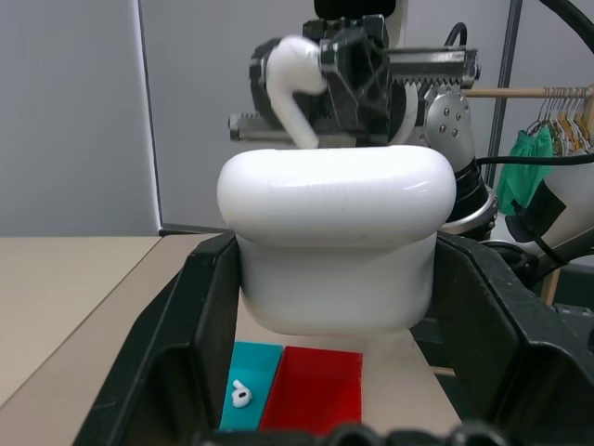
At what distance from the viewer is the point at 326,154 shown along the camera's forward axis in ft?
0.262

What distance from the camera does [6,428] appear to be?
29.0cm

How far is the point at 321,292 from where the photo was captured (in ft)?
0.291

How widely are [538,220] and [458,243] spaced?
0.986ft

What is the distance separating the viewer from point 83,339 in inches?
15.92

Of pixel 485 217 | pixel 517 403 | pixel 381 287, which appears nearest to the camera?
pixel 517 403

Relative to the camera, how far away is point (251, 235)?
80mm

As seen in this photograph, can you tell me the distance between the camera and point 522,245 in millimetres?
329

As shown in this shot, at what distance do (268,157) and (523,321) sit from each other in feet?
0.189

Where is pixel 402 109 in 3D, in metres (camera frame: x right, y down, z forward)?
(0.045, -0.050, 0.156)

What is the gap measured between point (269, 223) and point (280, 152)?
17 mm

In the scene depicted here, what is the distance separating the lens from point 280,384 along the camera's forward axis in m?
0.318

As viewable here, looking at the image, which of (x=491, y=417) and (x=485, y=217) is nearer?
(x=491, y=417)

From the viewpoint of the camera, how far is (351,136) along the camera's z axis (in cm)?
13.6

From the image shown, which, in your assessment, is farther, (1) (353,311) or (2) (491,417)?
(1) (353,311)

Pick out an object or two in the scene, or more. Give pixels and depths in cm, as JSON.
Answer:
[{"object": "case", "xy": [334, 242], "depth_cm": 8.0}]

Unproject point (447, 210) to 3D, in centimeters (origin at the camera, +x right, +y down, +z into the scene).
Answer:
(3.2, -0.3, 7.7)

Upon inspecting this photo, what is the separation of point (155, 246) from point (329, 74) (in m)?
0.645
